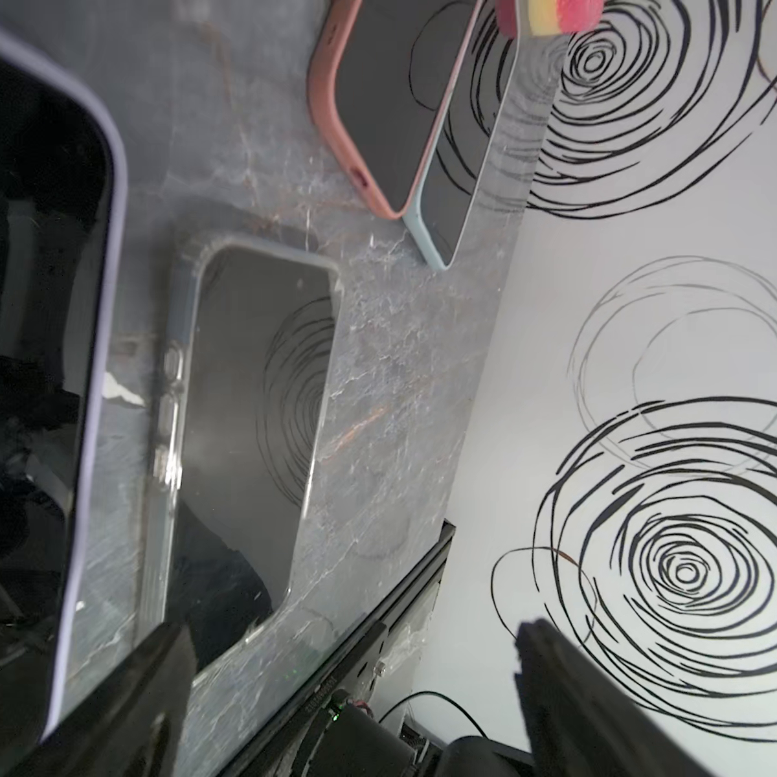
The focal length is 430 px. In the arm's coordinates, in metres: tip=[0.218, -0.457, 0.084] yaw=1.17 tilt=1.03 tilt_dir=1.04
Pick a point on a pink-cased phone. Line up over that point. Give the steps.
Pink-cased phone: at (323, 71)
Going straight down, the gripper lands at: (136, 503)
Gap right in the picture ~ 0.096 m
Gap up in the picture ~ 0.099 m
Picture right, in the arm's axes = (cos(yaw), sin(yaw)) = (cos(1.17), sin(1.17)) = (0.390, 0.921)
Picture up, in the arm's axes = (-sin(yaw), cos(yaw)) = (-0.921, 0.390)
Move = gap right * picture right + gap up * picture up = 0.096 * (0.390, 0.921) + 0.099 * (-0.921, 0.390) = (-0.054, 0.127) m
Target = tip + move = (0.218, -0.457) + (-0.054, 0.127) = (0.164, -0.330) m
Length of the move = sqrt((-0.054)**2 + 0.127**2) = 0.138 m
Lined up before moving (within 0.02 m)? 0.138 >= 0.02, so no
